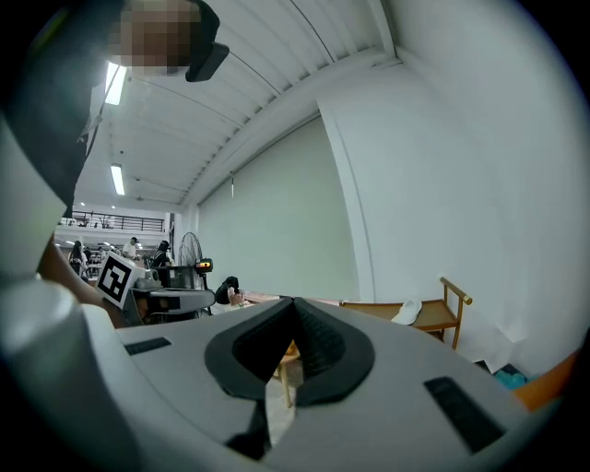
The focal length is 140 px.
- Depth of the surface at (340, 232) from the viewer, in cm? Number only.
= 110.9
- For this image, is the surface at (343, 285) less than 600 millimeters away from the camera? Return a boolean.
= false
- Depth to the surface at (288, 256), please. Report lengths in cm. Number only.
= 138.2
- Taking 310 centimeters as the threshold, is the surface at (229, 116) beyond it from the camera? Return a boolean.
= false
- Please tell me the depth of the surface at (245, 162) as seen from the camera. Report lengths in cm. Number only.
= 185.1
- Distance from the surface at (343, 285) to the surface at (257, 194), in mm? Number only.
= 1379
